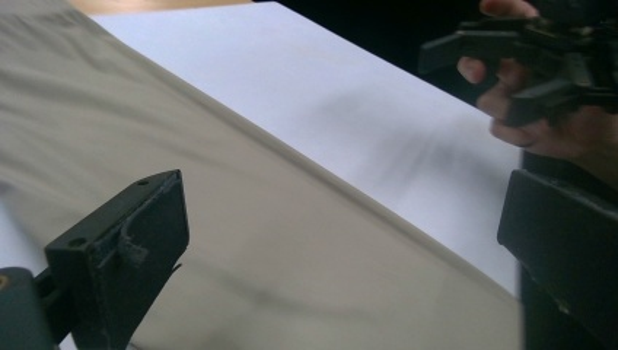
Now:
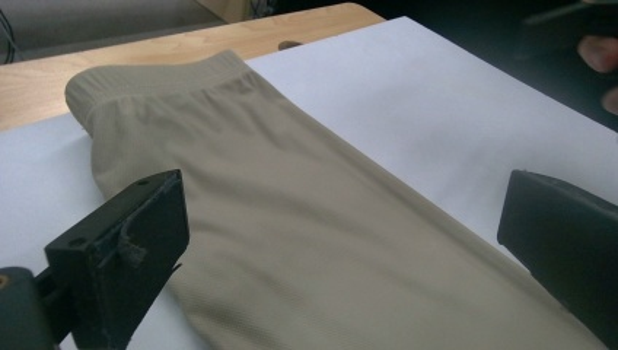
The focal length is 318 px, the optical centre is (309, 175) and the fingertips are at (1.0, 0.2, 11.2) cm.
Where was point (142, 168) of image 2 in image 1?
out of view
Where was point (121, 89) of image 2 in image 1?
out of view
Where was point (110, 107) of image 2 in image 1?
out of view
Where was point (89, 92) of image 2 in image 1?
out of view
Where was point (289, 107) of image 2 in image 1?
[118, 44]
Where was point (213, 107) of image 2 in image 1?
[29, 31]
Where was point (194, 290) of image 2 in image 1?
out of view
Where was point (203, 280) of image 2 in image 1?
out of view
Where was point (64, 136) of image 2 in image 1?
out of view
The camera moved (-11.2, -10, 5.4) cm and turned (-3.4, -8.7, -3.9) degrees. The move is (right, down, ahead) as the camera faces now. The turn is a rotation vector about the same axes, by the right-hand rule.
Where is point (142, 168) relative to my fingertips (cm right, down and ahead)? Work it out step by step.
Match in image 1: out of view, so can't triangulate
Estimated depth ~ 17.7 cm
Right of the camera = (x - centre x) * depth / focal length = (142 - 309) * 17.7 / 318 = -9.3 cm
Down from the camera = (y - centre y) * depth / focal length = (168 - 175) * 17.7 / 318 = -0.4 cm
Offset = (right, down, depth) - fingertips = (-9.3, -0.4, 17.7) - (1.0, 0.2, 11.2) = (-10.3, -0.6, 6.5) cm
Would closing now pinch that exact spot? no
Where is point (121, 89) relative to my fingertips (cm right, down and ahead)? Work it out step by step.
Match in image 1: out of view, so can't triangulate
Estimated depth ~ 18.3 cm
Right of the camera = (x - centre x) * depth / focal length = (121 - 309) * 18.3 / 318 = -10.8 cm
Down from the camera = (y - centre y) * depth / focal length = (89 - 175) * 18.3 / 318 = -4.9 cm
Offset = (right, down, depth) - fingertips = (-10.8, -4.9, 18.3) - (1.0, 0.2, 11.2) = (-11.8, -5.1, 7.1) cm
Would closing now pinch that exact spot? no
